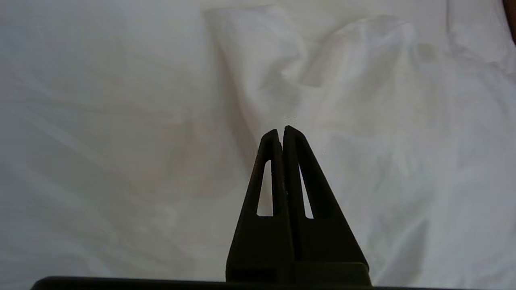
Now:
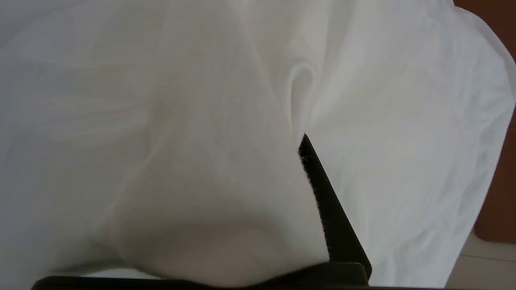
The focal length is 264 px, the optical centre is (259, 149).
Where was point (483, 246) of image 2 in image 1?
out of view
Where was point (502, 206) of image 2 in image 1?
out of view
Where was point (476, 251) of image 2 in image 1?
out of view
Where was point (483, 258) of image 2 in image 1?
out of view
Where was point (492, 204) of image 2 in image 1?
out of view
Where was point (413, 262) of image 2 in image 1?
out of view
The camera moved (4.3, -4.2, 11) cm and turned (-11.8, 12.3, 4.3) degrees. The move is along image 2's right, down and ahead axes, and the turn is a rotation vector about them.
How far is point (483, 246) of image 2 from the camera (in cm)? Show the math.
Same point in image 1: out of view, so can't triangulate
Estimated depth ≈ 94.0 cm
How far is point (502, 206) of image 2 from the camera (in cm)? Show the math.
Same point in image 1: out of view, so can't triangulate
Estimated depth ≈ 90.4 cm
